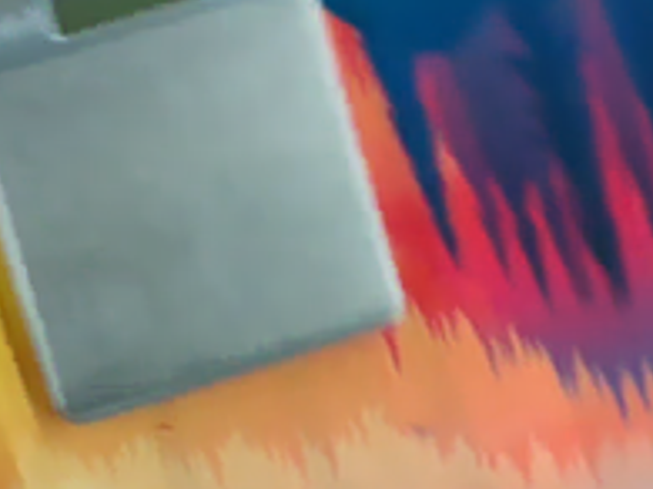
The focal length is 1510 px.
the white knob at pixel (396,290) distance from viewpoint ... No white knob in view
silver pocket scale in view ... Yes
